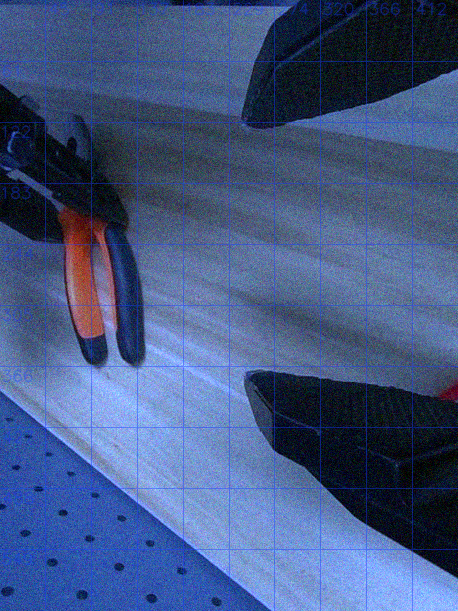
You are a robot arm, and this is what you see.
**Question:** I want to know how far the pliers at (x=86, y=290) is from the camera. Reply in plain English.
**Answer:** Measured from the camera, the pliers at (x=86, y=290) are 11.2 inches away.

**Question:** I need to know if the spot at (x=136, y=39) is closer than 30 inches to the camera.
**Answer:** Yes.

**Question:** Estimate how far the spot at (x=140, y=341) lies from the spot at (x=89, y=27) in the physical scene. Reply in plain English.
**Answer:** Measured point to point, the spot at (x=89, y=27) and the spot at (x=140, y=341) are 8.2 inches apart.

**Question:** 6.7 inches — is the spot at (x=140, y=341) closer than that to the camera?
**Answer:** No.

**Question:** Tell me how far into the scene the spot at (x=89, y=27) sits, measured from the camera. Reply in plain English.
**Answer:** As far as I can tell, the spot at (x=89, y=27) is 11.2 inches from the camera.

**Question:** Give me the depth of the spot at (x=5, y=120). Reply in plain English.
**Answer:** The estimated depth of the spot at (x=5, y=120) from the camera is 8.2 inches.

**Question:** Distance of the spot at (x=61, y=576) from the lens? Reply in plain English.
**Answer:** As far as I can tell, the spot at (x=61, y=576) is 8.7 inches from the camera.

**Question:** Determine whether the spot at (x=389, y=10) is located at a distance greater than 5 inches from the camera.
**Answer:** No.

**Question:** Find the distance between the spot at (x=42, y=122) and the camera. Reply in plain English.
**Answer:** The distance from the camera to the spot at (x=42, y=122) is 8.9 inches.

